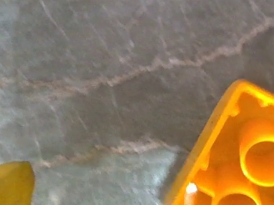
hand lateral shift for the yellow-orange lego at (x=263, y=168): Right: 2.3 cm
